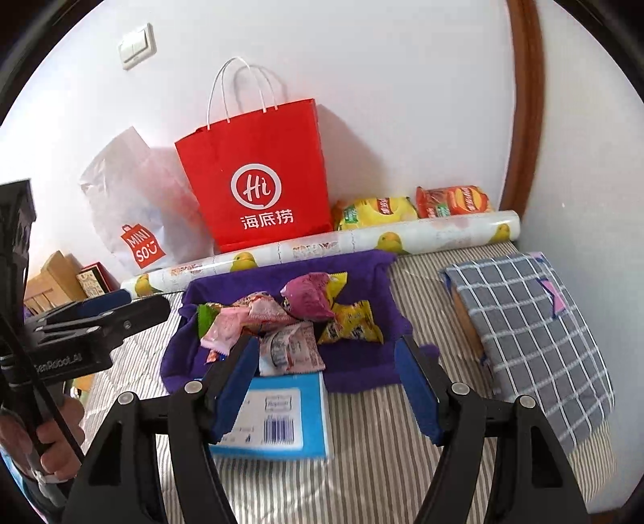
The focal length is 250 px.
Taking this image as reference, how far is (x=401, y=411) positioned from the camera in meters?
0.249

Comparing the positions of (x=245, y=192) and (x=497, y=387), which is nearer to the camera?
(x=497, y=387)

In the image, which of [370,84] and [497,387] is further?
[370,84]

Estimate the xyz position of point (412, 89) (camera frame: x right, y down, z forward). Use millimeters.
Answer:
(163, -351, 355)

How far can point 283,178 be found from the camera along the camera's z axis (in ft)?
1.195

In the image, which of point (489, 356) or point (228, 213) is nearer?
point (489, 356)

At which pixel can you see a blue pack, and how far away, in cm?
[281, 423], 20.3 cm

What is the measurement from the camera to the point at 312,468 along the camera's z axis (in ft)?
0.690

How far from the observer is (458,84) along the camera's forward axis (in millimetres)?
333

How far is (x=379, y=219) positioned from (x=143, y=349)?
51.2cm

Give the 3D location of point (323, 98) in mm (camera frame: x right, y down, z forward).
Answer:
(-7, -321, 370)

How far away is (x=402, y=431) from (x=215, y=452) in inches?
8.06

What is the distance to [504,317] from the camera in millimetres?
274

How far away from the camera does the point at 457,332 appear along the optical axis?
0.310 meters

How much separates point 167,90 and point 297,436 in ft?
1.931

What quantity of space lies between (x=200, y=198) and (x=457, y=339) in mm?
463

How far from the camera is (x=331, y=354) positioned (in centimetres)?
31.1

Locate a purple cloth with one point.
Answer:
(362, 362)

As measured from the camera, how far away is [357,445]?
227 millimetres
